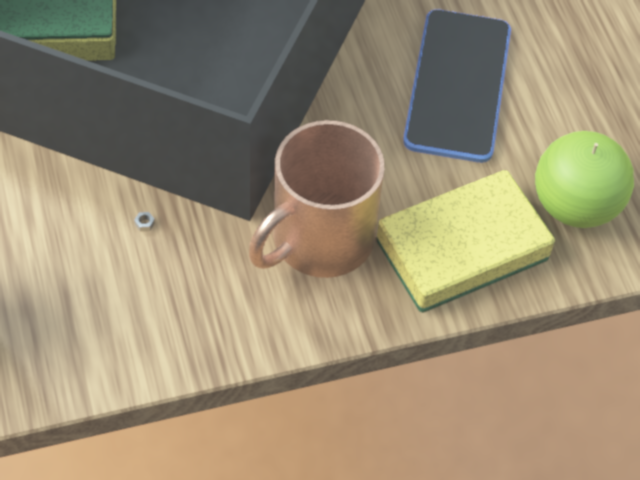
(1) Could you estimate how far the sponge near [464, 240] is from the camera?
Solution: approximately 41.2 inches
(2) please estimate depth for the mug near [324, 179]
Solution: approximately 42.4 inches
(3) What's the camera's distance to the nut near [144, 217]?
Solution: approximately 42.4 inches
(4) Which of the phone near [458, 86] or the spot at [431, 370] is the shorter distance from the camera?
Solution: the phone near [458, 86]
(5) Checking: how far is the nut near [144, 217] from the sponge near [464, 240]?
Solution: approximately 9.4 inches
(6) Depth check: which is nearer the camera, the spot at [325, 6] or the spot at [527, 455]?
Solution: the spot at [325, 6]
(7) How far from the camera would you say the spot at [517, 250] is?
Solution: approximately 41.1 inches
